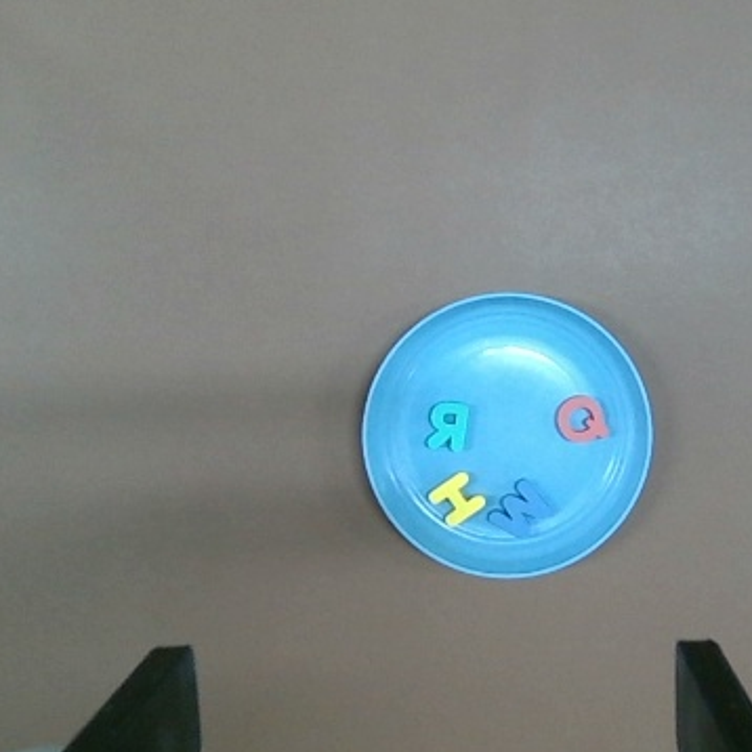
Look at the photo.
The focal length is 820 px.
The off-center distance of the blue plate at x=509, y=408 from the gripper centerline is 2.7 cm right.
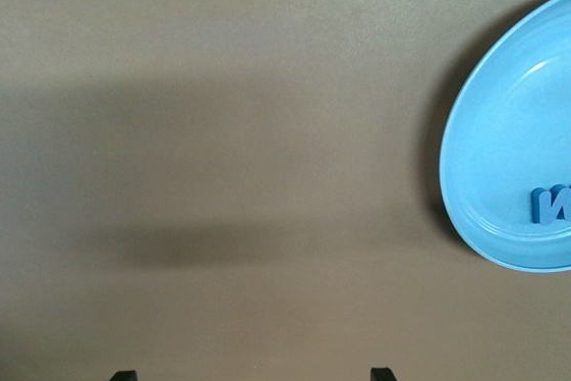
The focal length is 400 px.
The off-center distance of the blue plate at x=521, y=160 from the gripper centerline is 18.8 cm right.
